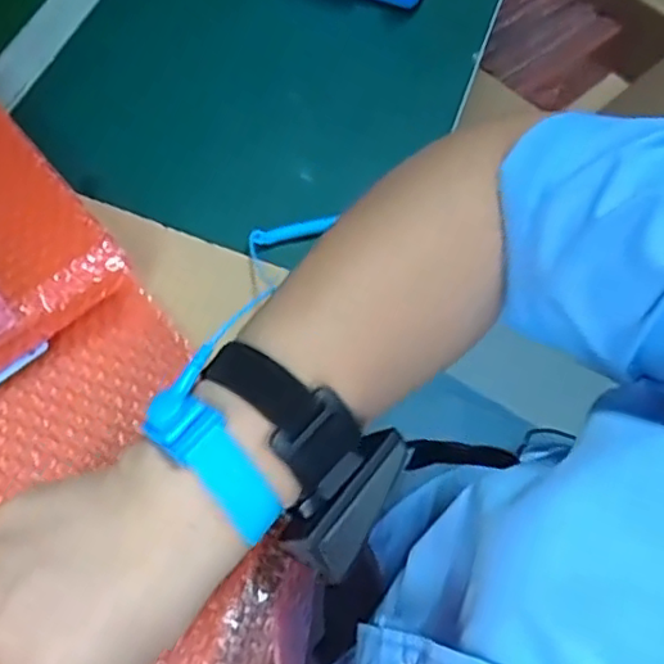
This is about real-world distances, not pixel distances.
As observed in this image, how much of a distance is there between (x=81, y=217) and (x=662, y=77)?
1.23 m

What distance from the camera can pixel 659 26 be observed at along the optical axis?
4.335ft

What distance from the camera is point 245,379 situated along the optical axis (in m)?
0.30

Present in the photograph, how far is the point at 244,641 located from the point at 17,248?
233mm

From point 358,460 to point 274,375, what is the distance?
60 mm

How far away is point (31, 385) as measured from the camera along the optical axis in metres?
0.40

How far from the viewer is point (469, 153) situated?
344 mm

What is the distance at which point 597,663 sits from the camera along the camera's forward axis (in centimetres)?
23.2

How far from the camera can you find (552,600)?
249 millimetres

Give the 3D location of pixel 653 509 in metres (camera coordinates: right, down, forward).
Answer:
(0.098, 0.054, 0.237)

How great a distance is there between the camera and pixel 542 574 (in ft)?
0.84

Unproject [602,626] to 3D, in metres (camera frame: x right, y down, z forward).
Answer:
(0.081, 0.088, 0.235)

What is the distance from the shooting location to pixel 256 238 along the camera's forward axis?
44.5 centimetres

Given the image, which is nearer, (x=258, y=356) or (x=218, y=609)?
(x=258, y=356)

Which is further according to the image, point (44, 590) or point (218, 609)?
point (218, 609)

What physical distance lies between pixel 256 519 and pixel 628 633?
13.3 centimetres

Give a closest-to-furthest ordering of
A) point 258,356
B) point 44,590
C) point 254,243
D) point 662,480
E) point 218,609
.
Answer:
point 662,480
point 44,590
point 258,356
point 218,609
point 254,243

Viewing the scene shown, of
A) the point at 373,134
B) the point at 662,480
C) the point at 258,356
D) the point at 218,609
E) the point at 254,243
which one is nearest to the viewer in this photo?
the point at 662,480

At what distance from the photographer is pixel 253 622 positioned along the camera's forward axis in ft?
1.14

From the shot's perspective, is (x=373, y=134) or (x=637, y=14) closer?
(x=373, y=134)

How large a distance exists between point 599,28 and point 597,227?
1.25 meters

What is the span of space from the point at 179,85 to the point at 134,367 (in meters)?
0.37

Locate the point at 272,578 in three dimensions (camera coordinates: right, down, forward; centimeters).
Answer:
(-2.9, 11.7, 35.9)
